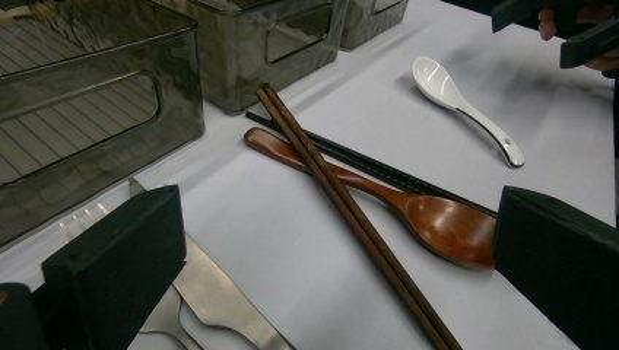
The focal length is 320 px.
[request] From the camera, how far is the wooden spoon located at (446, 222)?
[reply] approximately 0.186 m
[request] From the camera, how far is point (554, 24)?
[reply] approximately 0.312 m
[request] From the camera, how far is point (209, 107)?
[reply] approximately 0.248 m
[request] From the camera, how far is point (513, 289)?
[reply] approximately 0.175 m
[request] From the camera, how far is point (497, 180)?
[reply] approximately 0.237 m
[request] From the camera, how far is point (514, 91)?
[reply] approximately 0.337 m
